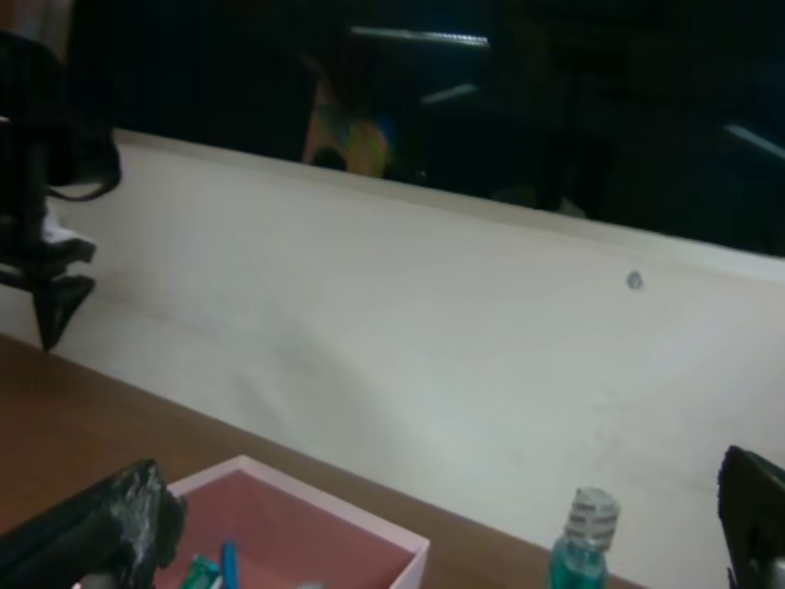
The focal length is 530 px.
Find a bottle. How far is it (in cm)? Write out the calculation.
Pixel: (583, 545)
Opposite edges: (561, 536), (608, 544)
Span in the image = √((608 − 561)² + (544 − 536)²) = 48 px
Actual span ≈ 3.1 cm
Distance from the camera = focal length × actual span / span in the image = 530 × 3.1 / 48 = 34.2 cm
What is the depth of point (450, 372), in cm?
66.3
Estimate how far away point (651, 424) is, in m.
0.588
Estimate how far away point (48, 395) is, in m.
0.719
